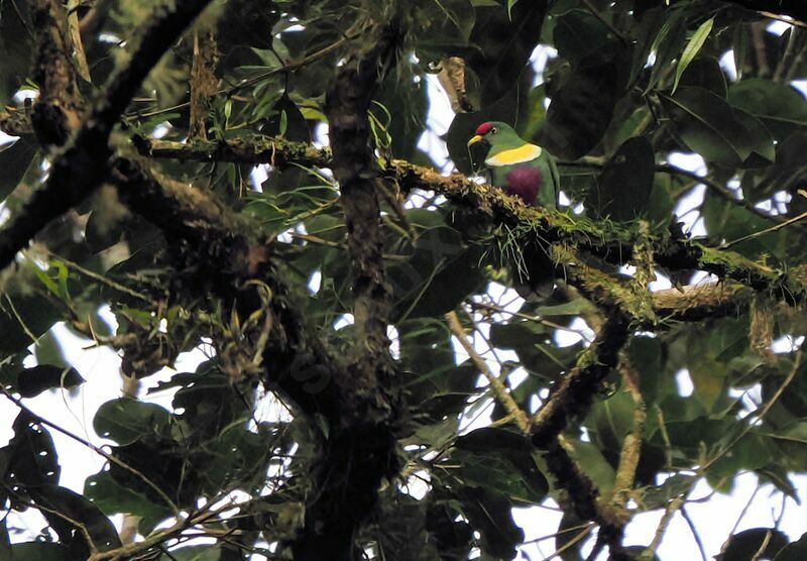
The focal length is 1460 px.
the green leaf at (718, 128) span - 0.15 metres
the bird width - 0.08 metres
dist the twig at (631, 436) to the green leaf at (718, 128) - 0.41 metres
